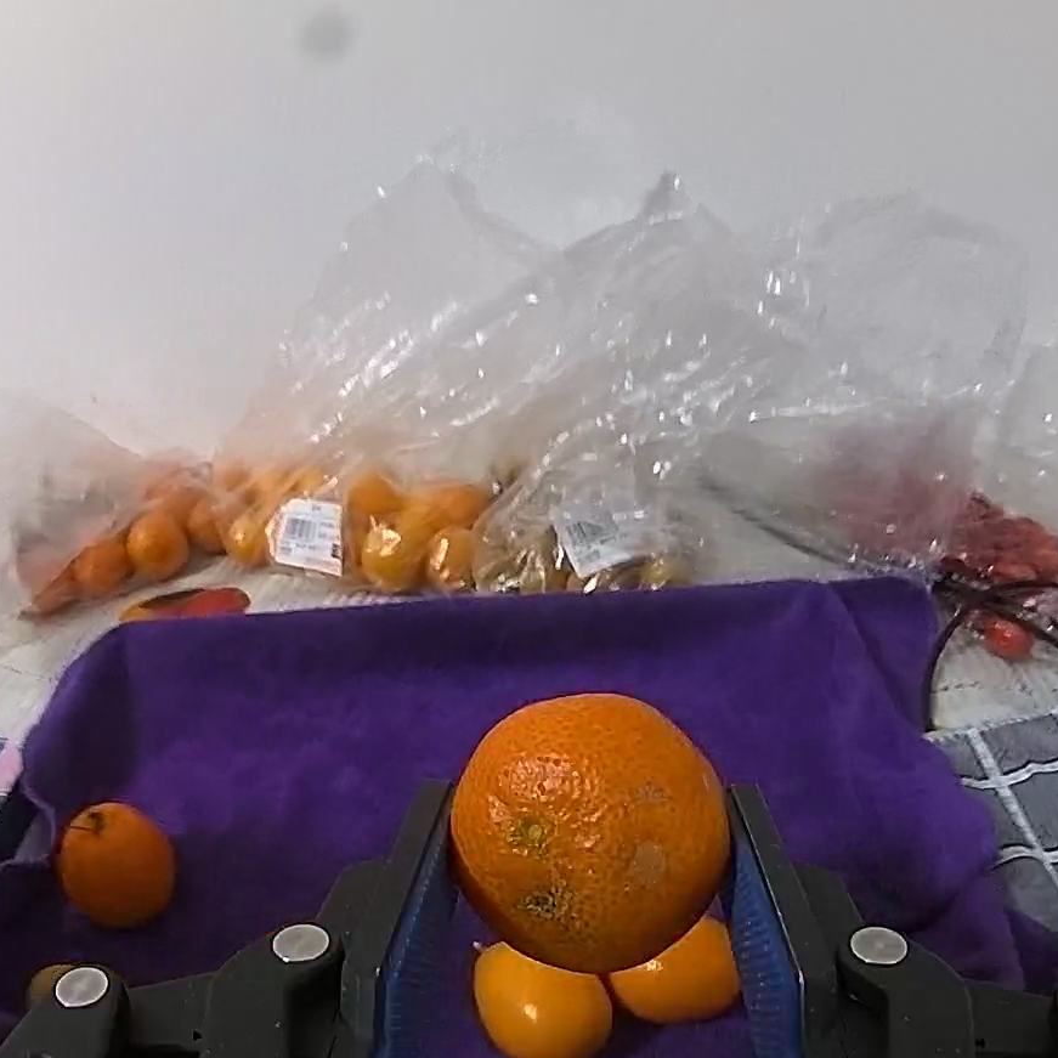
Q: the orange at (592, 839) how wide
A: Around 40 mm, I'd say.
